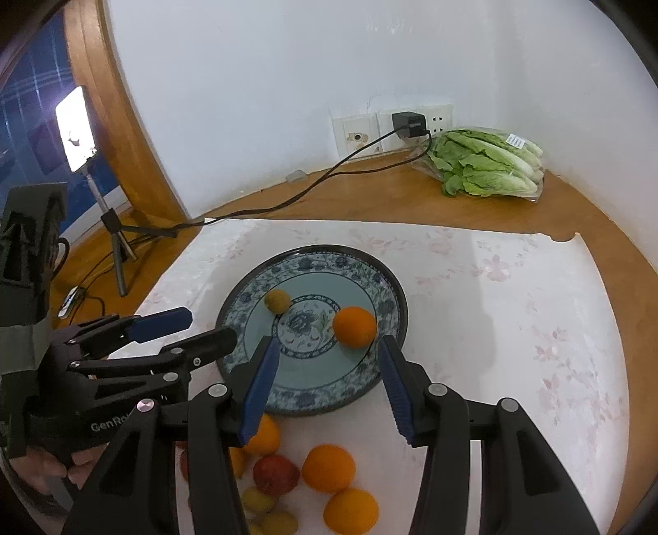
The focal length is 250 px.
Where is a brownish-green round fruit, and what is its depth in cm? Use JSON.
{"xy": [276, 300], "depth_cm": 22.7}
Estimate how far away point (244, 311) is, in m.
0.245
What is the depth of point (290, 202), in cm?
39.9
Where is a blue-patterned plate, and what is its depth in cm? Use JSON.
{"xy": [394, 296], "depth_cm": 21.2}
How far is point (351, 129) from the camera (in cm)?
42.1
